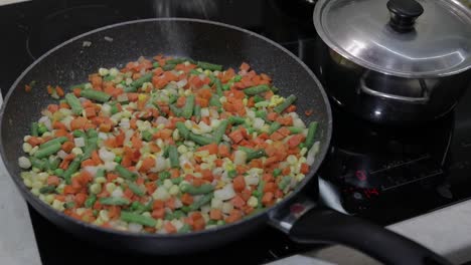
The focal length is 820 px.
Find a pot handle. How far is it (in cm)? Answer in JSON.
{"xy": [395, 96], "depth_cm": 74.6}
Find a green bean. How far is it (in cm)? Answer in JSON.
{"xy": [138, 219], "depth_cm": 69.1}
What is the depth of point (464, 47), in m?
0.772
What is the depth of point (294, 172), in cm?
75.5
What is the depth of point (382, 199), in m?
0.731
